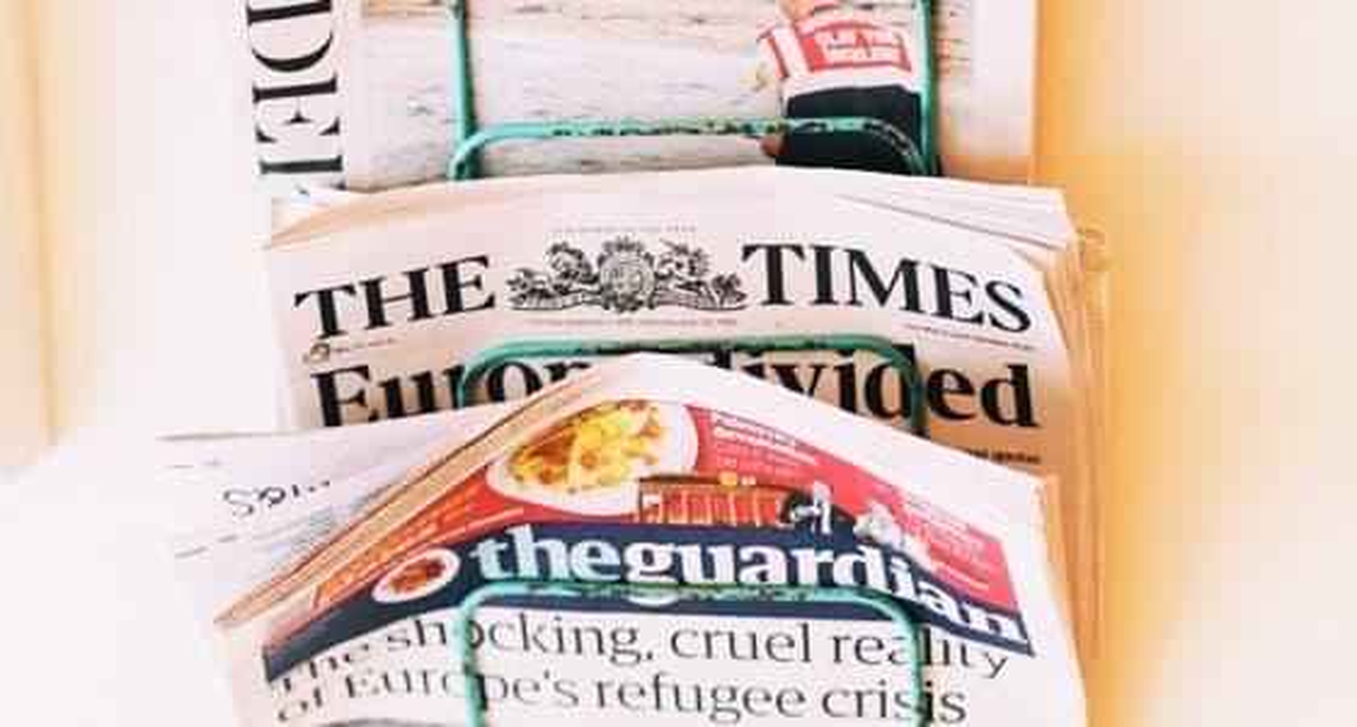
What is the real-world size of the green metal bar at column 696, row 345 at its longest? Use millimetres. 164 mm
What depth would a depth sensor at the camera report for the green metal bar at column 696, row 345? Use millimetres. 948 mm
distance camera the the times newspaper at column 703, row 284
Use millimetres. 941 mm
